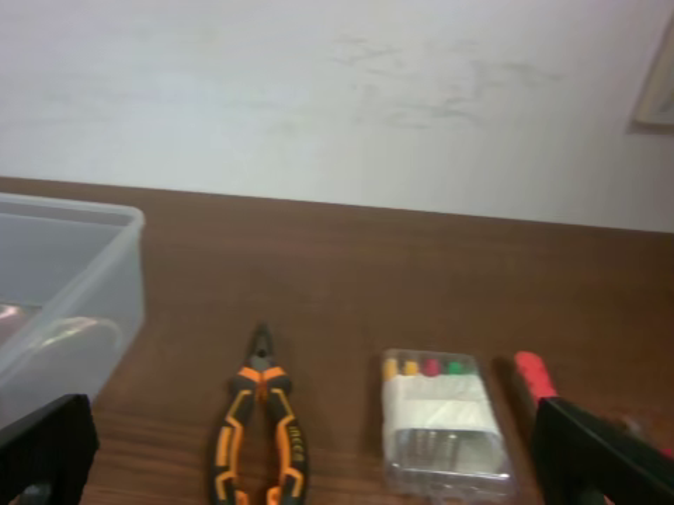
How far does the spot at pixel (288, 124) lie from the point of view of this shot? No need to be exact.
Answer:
0.58 metres
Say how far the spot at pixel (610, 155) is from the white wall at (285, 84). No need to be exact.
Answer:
0.41 metres
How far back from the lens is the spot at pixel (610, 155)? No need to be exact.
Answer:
0.59 metres
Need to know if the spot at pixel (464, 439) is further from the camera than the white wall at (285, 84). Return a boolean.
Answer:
false
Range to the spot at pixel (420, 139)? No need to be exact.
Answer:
0.58 metres
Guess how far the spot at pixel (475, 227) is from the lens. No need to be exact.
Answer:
0.60 metres
